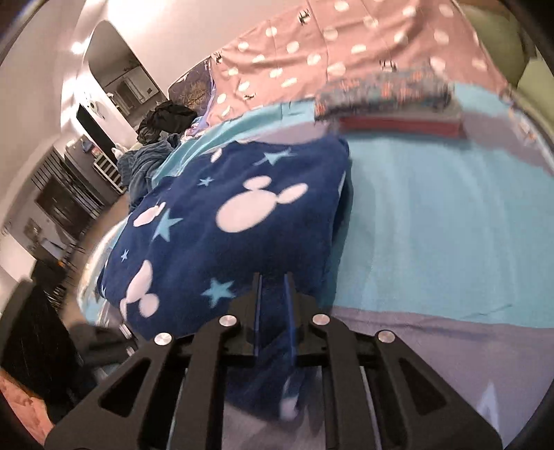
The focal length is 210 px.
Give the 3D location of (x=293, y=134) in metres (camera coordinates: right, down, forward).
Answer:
(0.038, -0.175, 0.382)

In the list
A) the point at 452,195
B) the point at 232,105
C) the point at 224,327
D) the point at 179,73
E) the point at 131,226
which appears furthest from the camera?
the point at 179,73

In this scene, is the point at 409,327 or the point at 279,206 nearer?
the point at 409,327

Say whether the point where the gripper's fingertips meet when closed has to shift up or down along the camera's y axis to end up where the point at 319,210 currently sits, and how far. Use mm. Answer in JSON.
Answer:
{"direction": "up", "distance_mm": 50}

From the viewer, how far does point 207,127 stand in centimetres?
99.5

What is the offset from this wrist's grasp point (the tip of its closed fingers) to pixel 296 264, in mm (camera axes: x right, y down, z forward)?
(17, -5, 40)

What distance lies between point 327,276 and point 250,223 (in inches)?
3.35

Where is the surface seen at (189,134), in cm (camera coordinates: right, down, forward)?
(-49.6, -53.6, 110.8)

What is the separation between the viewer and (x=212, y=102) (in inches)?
43.93

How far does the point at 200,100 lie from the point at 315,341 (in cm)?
152.7

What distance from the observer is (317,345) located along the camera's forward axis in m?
0.069

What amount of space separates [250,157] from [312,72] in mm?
655

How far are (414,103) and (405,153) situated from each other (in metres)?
0.083

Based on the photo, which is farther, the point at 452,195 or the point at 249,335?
the point at 452,195

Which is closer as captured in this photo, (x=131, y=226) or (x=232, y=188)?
(x=232, y=188)

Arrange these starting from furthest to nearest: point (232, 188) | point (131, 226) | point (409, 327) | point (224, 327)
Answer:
point (131, 226)
point (232, 188)
point (409, 327)
point (224, 327)

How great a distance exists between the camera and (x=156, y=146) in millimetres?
983

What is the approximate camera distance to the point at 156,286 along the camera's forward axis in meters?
0.196

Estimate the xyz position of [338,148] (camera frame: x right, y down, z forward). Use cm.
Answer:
(8.2, -9.8, 25.0)

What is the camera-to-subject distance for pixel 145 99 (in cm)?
286.9

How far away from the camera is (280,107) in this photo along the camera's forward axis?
2.253 ft

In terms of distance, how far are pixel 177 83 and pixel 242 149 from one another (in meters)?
1.503

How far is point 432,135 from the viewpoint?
234mm

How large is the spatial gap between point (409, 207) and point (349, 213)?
0.065m

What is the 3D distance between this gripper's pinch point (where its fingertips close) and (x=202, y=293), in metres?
0.077

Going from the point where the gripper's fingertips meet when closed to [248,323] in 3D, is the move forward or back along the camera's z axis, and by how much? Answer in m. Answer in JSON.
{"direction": "back", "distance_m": 0.048}

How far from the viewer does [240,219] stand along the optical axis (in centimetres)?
20.5
